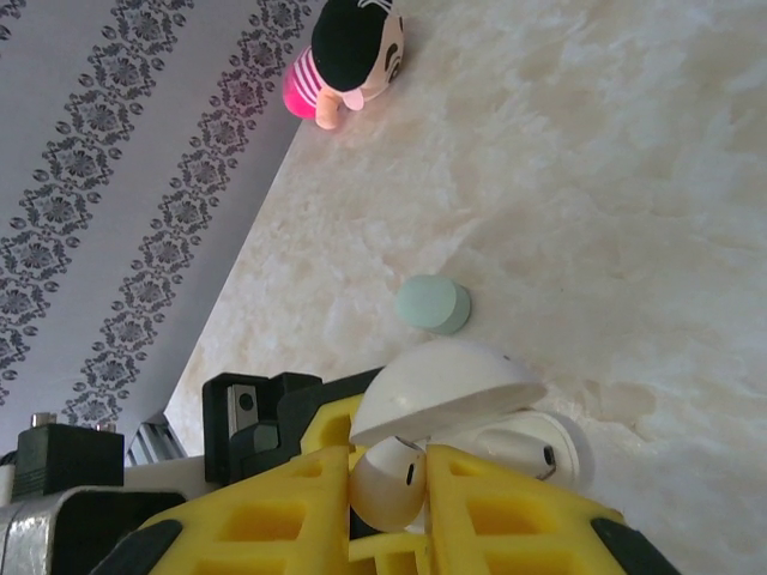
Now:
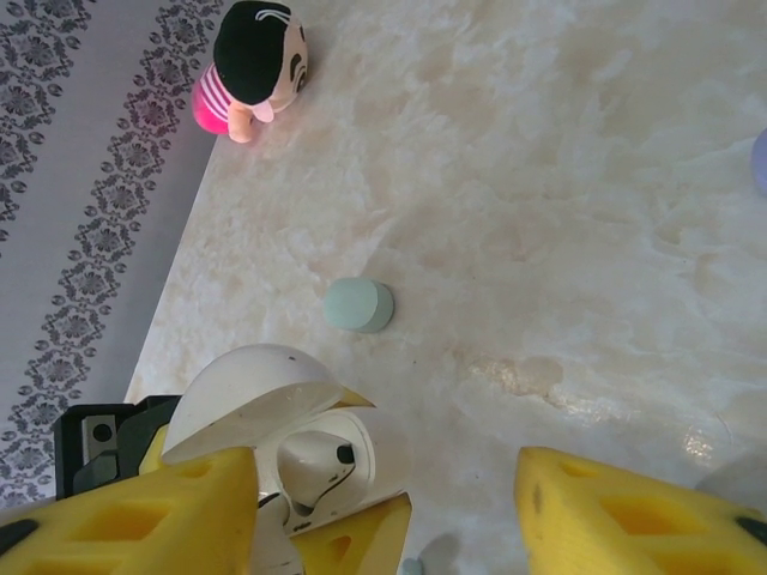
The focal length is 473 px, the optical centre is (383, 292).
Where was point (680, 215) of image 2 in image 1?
out of view
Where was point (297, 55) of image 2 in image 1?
[394, 45]
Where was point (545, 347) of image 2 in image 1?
[638, 374]
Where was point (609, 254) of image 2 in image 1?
[724, 282]
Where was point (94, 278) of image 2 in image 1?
[170, 247]
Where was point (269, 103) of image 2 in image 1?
[360, 91]
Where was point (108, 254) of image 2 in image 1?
[186, 226]
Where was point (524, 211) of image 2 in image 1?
[627, 225]
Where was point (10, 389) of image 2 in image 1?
[85, 344]
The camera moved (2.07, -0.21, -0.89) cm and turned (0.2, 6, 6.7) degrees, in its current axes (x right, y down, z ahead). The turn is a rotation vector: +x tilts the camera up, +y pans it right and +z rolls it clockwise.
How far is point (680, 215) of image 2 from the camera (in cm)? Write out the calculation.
Match in image 1: out of view, so can't triangulate
Depth by eye ≈ 25.5 cm
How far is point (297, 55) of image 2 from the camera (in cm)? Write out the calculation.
Match in image 1: (394, 45)
Lens distortion: small
Without the rotation = (394, 45) rotated by (-0.2, -6, -6.7) degrees = (316, 49)
Parallax in x = 316 - 297 = 19 px
Pixels from centre = 316 - 383 = -67 px
Depth = (focal length * move right - pixels from centre * move ahead) / parallax = (473 * 2.07 - (-67) * (-0.89)) / 19 = (979.11 - 59.63) / 19 = 919.48 / 19 = 48.4 cm
